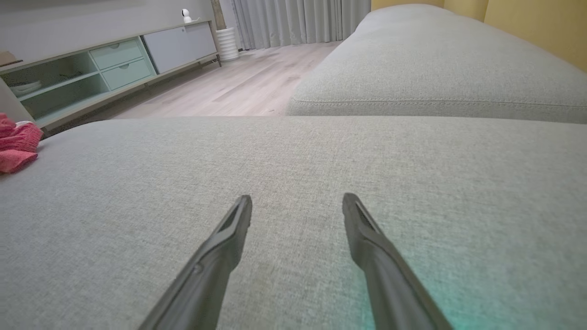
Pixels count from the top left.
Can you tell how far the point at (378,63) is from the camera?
17.9 in
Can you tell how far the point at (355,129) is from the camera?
8.4 in
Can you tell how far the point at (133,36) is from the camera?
68.2 in
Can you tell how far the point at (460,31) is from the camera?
23.3 in
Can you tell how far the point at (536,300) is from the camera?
3.1 in
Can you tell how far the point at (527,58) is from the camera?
15.2 in
